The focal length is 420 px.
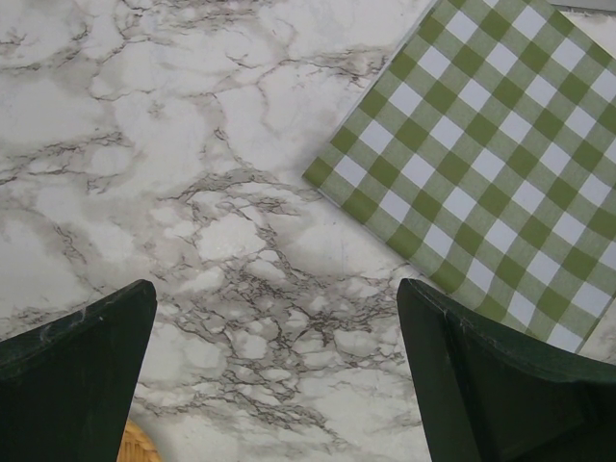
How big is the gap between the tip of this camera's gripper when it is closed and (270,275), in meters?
0.23

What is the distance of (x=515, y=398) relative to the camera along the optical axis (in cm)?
7.4

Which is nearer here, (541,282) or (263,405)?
(263,405)

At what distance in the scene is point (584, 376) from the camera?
0.06m

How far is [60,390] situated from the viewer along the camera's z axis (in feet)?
0.28

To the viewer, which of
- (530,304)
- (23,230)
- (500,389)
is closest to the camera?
(500,389)

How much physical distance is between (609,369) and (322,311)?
308 millimetres

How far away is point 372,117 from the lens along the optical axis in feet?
1.28

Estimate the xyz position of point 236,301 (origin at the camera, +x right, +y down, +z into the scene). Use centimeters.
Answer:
(-6.4, 6.3, 36.7)

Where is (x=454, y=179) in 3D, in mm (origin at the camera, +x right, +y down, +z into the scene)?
(138, -48, 396)

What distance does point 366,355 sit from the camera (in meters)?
0.38

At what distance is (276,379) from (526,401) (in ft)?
1.05

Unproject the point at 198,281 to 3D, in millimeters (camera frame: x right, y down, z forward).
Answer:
(-96, 44, 365)

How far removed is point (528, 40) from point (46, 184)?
474 millimetres

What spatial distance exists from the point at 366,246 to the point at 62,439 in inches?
12.49

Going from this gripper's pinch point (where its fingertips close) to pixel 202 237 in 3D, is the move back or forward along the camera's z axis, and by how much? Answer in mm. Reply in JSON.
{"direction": "forward", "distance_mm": 220}

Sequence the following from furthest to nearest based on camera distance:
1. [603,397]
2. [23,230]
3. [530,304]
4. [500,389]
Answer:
[530,304]
[23,230]
[500,389]
[603,397]

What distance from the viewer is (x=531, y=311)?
385 millimetres

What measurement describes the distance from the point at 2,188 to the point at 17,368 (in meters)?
0.36

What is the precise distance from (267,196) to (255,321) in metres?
0.11

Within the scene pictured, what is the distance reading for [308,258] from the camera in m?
0.38

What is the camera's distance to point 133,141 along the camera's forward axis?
0.37 meters

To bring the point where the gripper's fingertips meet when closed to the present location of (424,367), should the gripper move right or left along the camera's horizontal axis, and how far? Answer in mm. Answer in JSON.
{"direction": "right", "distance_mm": 45}

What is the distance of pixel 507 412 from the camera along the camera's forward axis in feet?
0.25

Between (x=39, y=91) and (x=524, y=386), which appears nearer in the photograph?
(x=524, y=386)

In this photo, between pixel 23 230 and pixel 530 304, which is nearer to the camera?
pixel 23 230

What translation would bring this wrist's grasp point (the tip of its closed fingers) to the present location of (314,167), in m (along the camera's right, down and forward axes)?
(0.016, -0.074, 0.207)
